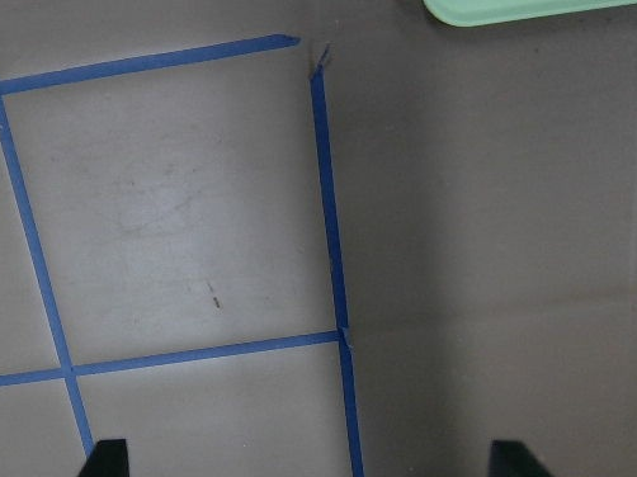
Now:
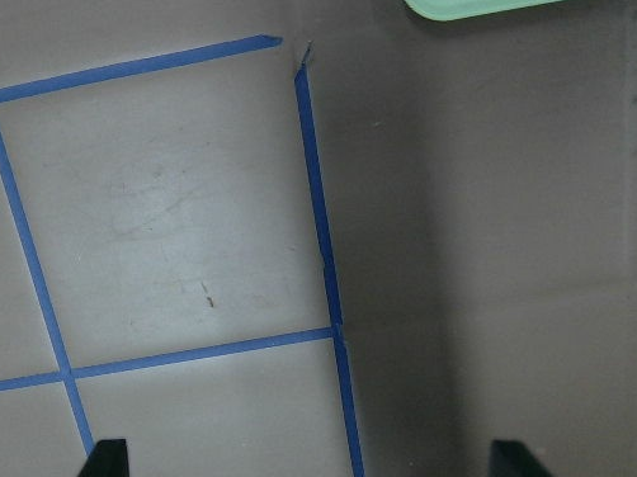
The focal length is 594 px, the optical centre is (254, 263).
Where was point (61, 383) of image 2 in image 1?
[62, 380]
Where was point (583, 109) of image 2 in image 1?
[597, 120]
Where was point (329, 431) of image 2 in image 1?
[330, 435]
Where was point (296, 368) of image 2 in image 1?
[300, 371]
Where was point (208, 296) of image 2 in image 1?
[214, 296]
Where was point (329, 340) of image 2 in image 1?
[334, 343]
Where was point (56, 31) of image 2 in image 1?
[70, 22]
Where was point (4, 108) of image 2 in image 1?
[13, 99]
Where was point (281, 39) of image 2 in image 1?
[298, 40]
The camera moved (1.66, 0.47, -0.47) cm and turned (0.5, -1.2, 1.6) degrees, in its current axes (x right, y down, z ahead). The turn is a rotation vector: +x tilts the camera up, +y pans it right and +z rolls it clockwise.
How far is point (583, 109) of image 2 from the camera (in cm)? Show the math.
Match in image 1: (597, 120)
Lens distortion: small
Corrected for the turn = (597, 120) rotated by (-0.5, 1.2, -1.6) degrees = (609, 114)
Shift in x = 609 − 583 = 26 px
Pixels from centre = 609 − 254 = 355 px
Depth = (focal length × move right − pixels from centre × move ahead) / shift = (594 × 1.66 − 355 × (-0.47)) / 26 = (986.04 − (-166.85)) / 26 = 1152.89 / 26 = 44.3 cm
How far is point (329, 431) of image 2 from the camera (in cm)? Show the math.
Match in image 1: (330, 435)
Lens distortion: small
Corrected for the turn = (330, 435) rotated by (-0.5, 1.2, -1.6) degrees = (348, 439)
Shift in x = 348 − 329 = 19 px
Pixels from centre = 348 − 254 = 94 px
Depth = (focal length × move right − pixels from centre × move ahead) / shift = (594 × 1.66 − 94 × (-0.47)) / 19 = (986.04 − (-44.18)) / 19 = 1030.22 / 19 = 54.2 cm
